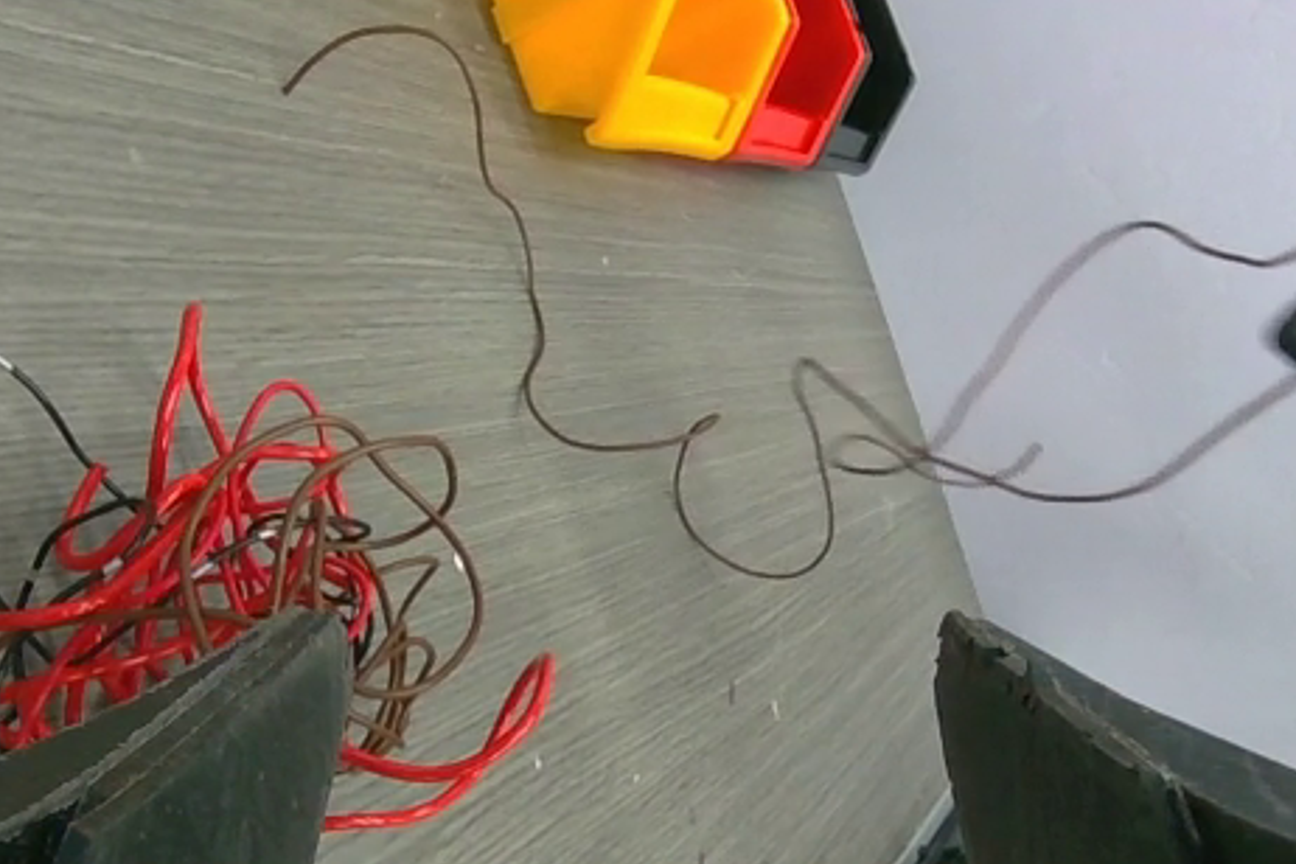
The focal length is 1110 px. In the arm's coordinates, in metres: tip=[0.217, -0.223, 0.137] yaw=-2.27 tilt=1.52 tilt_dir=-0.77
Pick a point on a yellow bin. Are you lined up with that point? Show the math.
Yellow bin: pixel (640, 4)
Spot straight below the gripper: (113, 816)
Gap right in the image ≈ 0.067 m
Gap up in the image ≈ 0.295 m
Image right, in the arm's axes = (cos(yaw), sin(yaw)) = (cos(-2.27), sin(-2.27)) = (-0.644, -0.765)
Image up, in the arm's axes = (-sin(yaw), cos(yaw)) = (0.765, -0.644)
Move = gap right · image right + gap up · image up = 0.067 · (-0.644, -0.765) + 0.295 · (0.765, -0.644) = (0.183, -0.241) m
Target = tip + move = (0.217, -0.223) + (0.183, -0.241) = (0.400, -0.464) m
Length of the move = √(0.183² + (-0.241)²) = 0.303 m
Lined up (within 0.02 m)? 0.303 ≥ 0.02, so no
